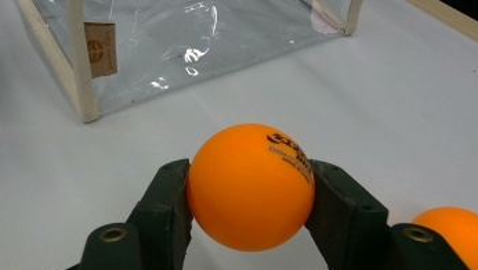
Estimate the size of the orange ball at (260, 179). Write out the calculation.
Actual span ≈ 3.2 cm
Edges: (200, 225), (301, 150)
Apparent span = sqrt((301 - 200)^2 + (225 - 150)^2) = 126 px
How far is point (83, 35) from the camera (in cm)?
16.0
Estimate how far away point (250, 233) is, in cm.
7.0
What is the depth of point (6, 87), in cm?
20.3
